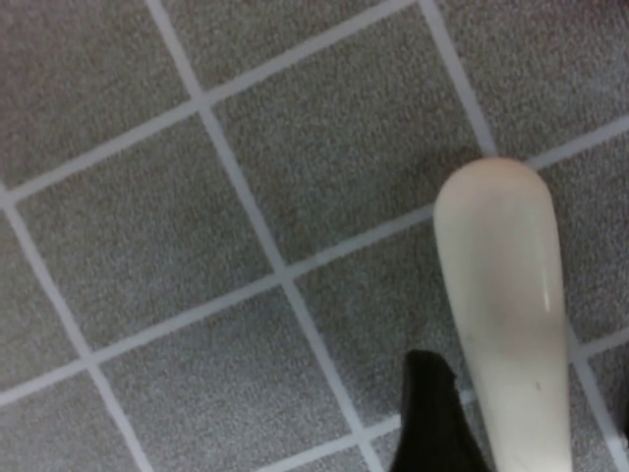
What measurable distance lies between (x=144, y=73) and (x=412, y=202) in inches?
2.52

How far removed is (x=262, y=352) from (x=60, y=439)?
54mm

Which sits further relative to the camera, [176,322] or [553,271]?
[176,322]

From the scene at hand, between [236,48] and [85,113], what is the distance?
37mm

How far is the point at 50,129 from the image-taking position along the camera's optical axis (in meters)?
0.133

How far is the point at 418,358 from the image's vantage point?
10.5 cm

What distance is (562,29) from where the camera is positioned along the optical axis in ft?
0.391

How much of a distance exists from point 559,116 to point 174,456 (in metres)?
0.114

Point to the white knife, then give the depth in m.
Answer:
(506, 316), 0.116 m

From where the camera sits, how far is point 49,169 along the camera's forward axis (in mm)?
134

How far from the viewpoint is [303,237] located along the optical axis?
130 millimetres

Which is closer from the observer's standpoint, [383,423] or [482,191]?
[482,191]

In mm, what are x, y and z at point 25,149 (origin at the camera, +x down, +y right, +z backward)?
(-21, -64, -134)

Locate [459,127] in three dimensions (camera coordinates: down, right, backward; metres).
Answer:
(-0.024, 0.031, -0.124)

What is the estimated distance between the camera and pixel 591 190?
0.403 ft

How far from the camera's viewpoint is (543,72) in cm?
12.1

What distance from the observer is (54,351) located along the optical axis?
0.140m
